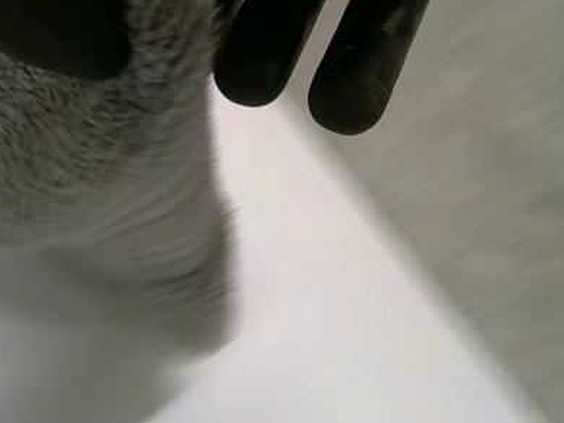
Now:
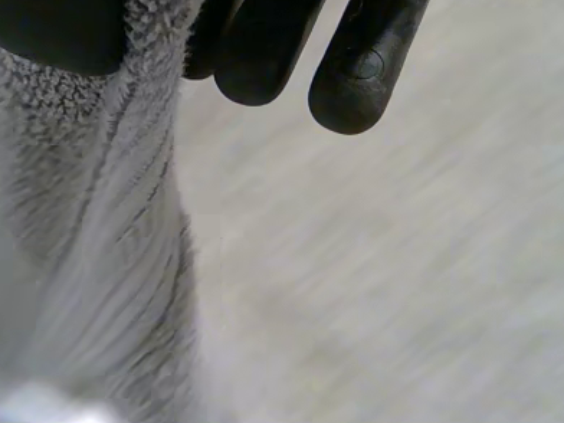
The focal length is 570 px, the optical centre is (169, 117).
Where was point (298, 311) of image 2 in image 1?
[541, 153]
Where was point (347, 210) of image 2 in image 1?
out of view
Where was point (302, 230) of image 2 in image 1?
[553, 72]
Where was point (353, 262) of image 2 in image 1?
out of view
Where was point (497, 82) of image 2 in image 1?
out of view
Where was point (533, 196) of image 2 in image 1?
out of view
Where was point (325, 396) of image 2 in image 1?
out of view
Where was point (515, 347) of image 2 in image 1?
out of view
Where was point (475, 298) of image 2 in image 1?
out of view
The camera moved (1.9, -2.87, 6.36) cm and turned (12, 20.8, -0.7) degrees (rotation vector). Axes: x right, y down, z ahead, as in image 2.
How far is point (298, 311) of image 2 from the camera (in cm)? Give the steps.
Match in image 1: (541, 153)
Lens distortion: too large to triangulate
Depth ≈ 55.7 cm
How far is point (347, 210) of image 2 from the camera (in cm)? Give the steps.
Match in image 1: out of view, so can't triangulate
Depth ≈ 55.2 cm
